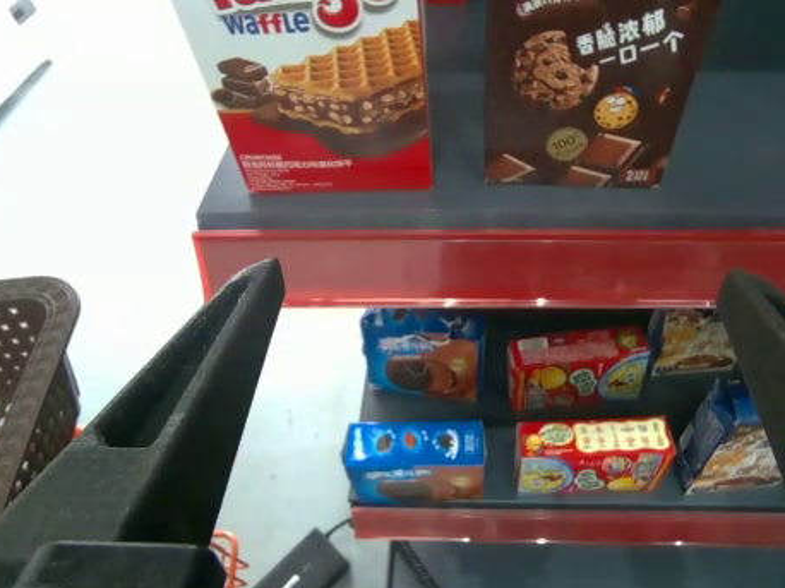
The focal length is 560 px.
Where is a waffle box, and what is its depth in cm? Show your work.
Position in the image: (312, 62)
Edges: (209, 96), (425, 96)
Size in the image = 425 − 209 = 216 px
Physical size ≈ 10.3 cm
Distance = focal length × physical size ÷ size in the image = 560 × 10.3 ÷ 216 = 26.7 cm
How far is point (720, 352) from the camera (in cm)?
66.0
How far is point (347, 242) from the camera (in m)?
0.291
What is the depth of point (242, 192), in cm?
30.8
